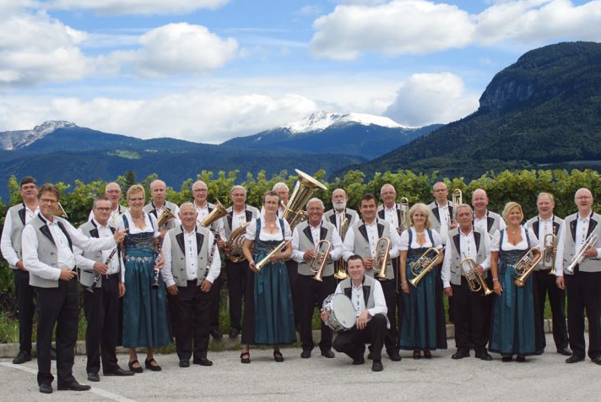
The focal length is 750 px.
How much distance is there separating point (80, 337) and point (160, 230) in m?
1.76

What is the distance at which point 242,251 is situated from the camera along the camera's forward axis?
10153 mm

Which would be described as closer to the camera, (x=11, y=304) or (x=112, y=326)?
(x=112, y=326)

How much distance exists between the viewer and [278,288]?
9417mm

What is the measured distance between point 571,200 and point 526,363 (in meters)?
4.90

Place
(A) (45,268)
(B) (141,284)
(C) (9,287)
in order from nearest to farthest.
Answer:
(A) (45,268) < (B) (141,284) < (C) (9,287)

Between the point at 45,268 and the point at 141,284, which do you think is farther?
the point at 141,284

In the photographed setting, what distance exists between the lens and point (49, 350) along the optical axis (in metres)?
7.64

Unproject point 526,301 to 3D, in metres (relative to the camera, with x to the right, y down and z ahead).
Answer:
(2.77, 1.23, 9.20)

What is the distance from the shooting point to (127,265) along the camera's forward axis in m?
8.74

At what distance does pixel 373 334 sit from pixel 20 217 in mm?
4404

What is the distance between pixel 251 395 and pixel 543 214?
183 inches

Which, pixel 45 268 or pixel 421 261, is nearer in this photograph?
pixel 45 268

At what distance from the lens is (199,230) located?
30.1 ft

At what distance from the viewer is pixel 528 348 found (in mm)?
9051

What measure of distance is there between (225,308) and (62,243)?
13.7 ft

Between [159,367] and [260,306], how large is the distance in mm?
1440

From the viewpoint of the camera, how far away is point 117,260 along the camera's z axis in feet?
27.9

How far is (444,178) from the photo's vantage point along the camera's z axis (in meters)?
13.0

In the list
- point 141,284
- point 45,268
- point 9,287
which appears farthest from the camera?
point 9,287

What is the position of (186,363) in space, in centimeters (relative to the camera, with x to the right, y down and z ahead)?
(-136, 194, 899)

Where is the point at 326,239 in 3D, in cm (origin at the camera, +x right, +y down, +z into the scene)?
(33, 50, 974)

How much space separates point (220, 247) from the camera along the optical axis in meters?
10.4
